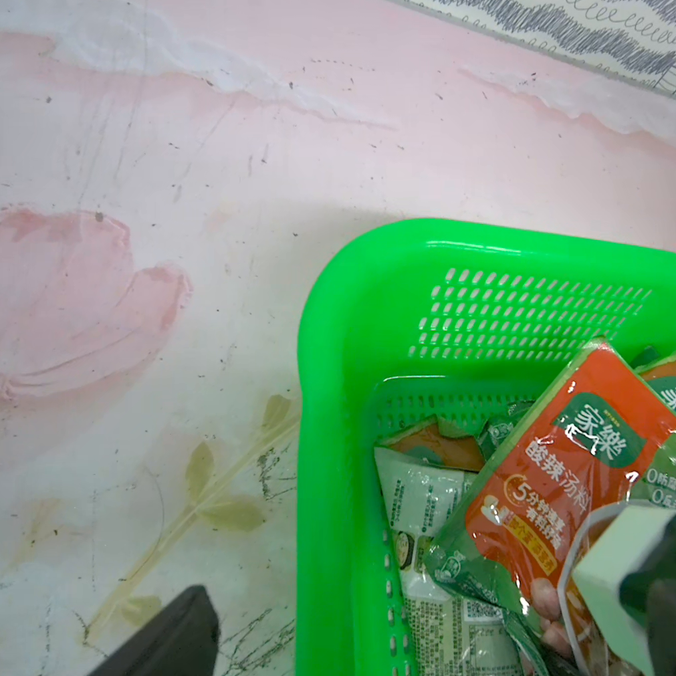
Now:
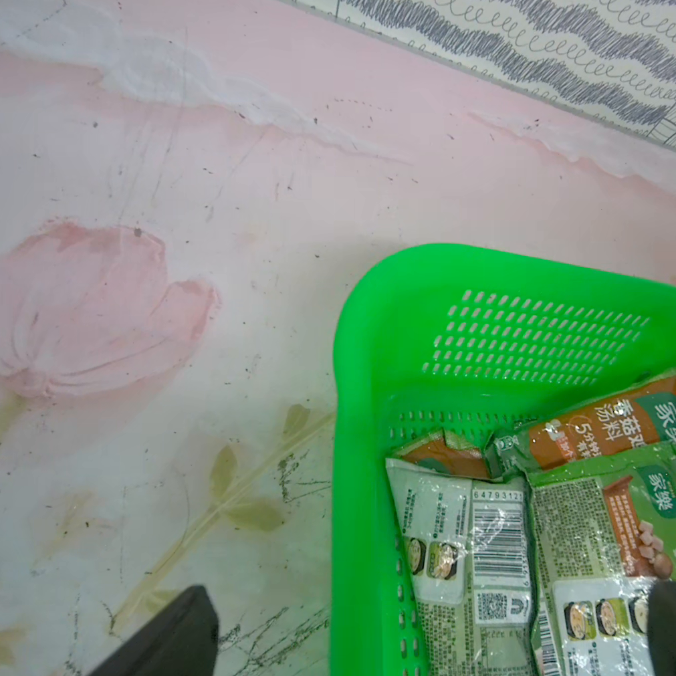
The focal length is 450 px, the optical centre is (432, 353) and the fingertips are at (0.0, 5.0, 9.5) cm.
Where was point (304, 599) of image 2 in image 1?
[288, 599]
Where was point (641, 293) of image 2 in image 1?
[644, 265]
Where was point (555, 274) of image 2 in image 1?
[549, 247]
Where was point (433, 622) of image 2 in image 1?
[420, 619]
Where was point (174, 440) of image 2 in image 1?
[146, 439]
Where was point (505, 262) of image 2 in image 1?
[494, 236]
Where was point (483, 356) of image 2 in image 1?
[473, 337]
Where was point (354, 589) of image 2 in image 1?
[319, 591]
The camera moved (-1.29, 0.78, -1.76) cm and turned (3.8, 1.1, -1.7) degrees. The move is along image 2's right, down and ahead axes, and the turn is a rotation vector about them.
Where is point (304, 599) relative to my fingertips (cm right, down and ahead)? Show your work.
Same point in image 1: (288, 599)
Lens distortion: small
Corrected for the turn = (288, 599) rotated by (-3.8, -1.1, 1.7) degrees = (264, 636)
Parallax in x = 264 - 304 = -40 px
Pixels from centre = 264 - 432 = -168 px
Depth = (focal length * move right - pixels from centre * move ahead) / parallax = (450 * (-1.29) - (-168) * (-1.76)) / (-40) = (-580.5 - 295.68) / (-40) = -876.18 / (-40) = 21.9 cm
Right of the camera ~ -6.2 cm
Down from the camera ~ 11.2 cm
Offset = (right, down, depth) - fingertips = (-6.2, 11.2, 21.9) - (0.0, 5.0, 9.5) = (-6.2, 6.2, 12.4) cm
Is that point where the fingertips would close? no
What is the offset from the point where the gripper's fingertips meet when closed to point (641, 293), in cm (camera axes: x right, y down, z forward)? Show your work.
Same point in image 1: (644, 265)
Lens distortion: small
Corrected for the turn = (644, 265) rotated by (-3.8, -1.1, 1.7) degrees = (633, 302)
Parallax in y = 302 - 293 = 9 px, too small to triangulate
Estimated depth ~ 26.7 cm
Right of the camera ~ 12.4 cm
Down from the camera ~ -3.4 cm
Offset = (right, down, depth) - fingertips = (12.4, -3.4, 26.7) - (0.0, 5.0, 9.5) = (12.4, -8.4, 17.2) cm
Is that point where the fingertips would close? no
